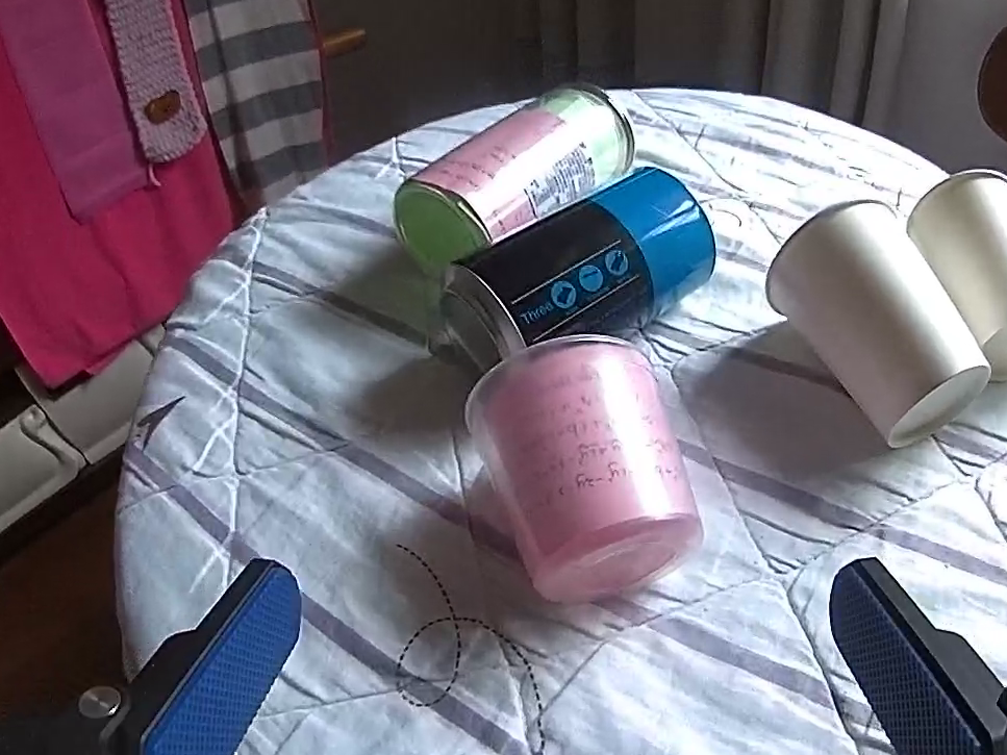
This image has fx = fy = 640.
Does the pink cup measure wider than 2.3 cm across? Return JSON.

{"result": true}

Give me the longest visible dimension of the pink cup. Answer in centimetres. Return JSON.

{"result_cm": 8.4}

